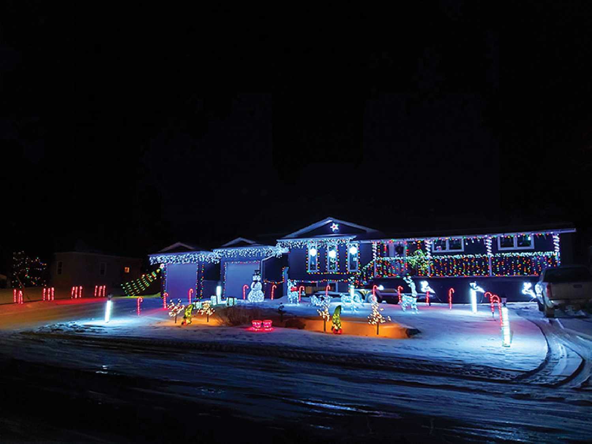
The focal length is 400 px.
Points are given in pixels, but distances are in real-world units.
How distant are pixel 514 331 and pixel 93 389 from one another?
34.9ft

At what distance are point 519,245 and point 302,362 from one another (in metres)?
19.6

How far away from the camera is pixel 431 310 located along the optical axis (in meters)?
18.6

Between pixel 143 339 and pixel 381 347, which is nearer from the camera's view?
pixel 381 347

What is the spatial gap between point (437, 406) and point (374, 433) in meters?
1.35

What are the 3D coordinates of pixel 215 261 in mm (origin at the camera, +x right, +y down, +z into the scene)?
(-5750, 2840, 28812)

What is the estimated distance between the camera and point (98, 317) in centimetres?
1759

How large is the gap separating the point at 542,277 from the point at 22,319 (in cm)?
2073

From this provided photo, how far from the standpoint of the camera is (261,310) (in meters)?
15.6

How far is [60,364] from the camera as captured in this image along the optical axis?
805cm

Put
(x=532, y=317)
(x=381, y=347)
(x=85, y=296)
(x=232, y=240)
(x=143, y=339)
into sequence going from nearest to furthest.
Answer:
(x=381, y=347) → (x=143, y=339) → (x=532, y=317) → (x=232, y=240) → (x=85, y=296)

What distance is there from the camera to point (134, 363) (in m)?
8.09

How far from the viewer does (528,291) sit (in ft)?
68.9

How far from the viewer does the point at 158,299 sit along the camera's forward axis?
2928 cm

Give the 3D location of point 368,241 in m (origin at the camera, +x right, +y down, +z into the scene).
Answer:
(4.60, 1.24, 25.84)

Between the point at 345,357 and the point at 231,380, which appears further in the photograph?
the point at 345,357

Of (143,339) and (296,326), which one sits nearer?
(143,339)

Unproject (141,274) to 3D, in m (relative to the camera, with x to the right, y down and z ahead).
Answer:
(-16.86, 5.76, 44.03)

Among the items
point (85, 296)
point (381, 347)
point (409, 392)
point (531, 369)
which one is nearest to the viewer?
point (409, 392)

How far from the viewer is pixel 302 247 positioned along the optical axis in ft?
92.2

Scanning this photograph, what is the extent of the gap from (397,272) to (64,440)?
2320cm

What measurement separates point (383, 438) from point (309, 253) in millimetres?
23750

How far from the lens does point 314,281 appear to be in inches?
1064
